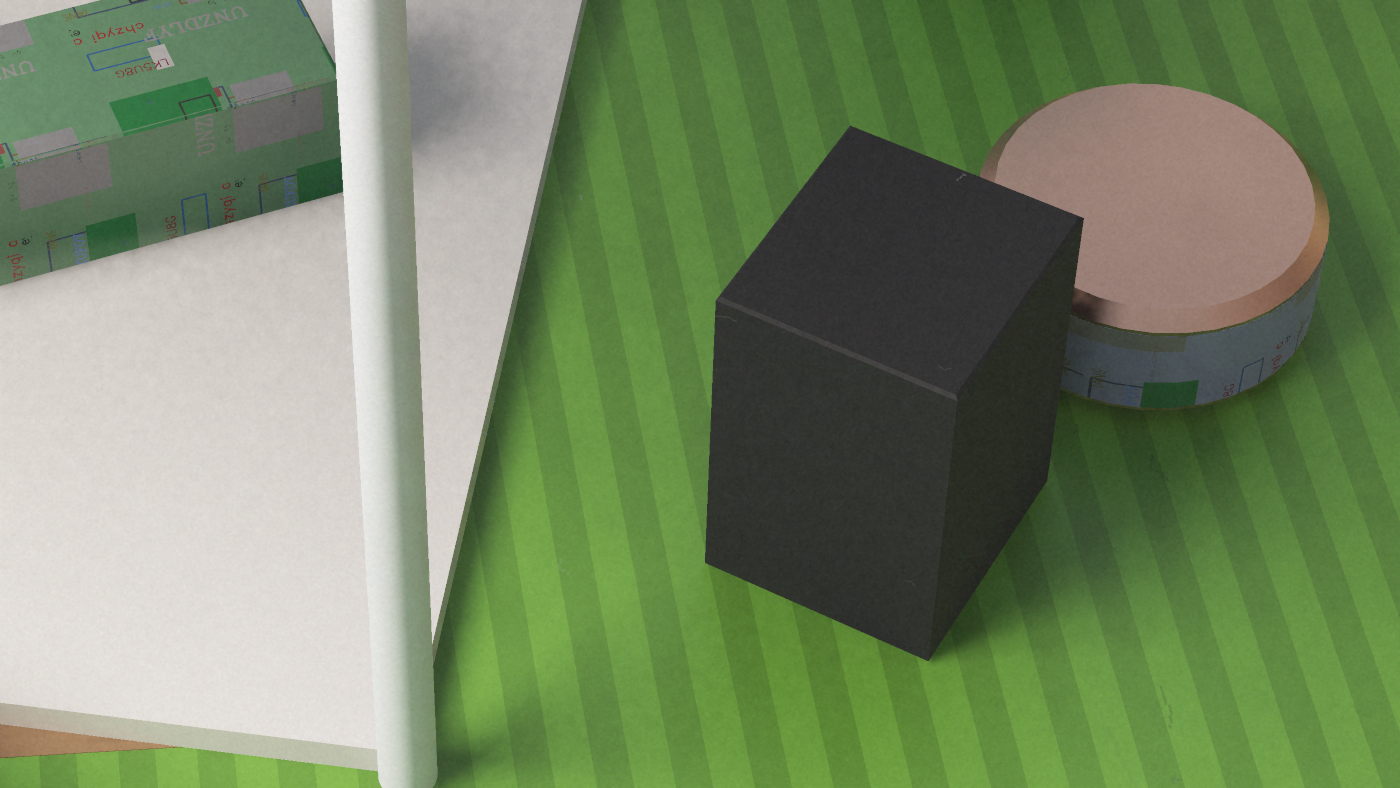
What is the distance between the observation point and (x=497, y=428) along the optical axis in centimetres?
92.4

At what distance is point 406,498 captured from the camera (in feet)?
2.547

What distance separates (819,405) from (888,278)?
3.1 cm

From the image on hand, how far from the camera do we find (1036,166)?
3.078 feet

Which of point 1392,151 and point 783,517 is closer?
point 783,517

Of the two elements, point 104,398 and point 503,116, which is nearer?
point 104,398

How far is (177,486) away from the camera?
2.947ft

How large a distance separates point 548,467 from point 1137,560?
0.140 m

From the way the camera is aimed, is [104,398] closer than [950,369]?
No

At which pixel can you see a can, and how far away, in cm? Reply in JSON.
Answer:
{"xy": [1173, 240], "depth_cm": 92.3}

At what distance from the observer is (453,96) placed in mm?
988

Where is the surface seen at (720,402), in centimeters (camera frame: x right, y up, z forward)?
(0.5, -0.2, 85.4)

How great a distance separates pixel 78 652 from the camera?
0.865m

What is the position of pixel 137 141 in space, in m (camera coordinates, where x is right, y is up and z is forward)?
(-0.134, 0.060, 0.923)

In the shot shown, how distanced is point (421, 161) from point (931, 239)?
177 mm

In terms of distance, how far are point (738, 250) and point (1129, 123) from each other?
0.102 meters

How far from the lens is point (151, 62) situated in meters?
0.936

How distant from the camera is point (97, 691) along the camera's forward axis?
857 mm
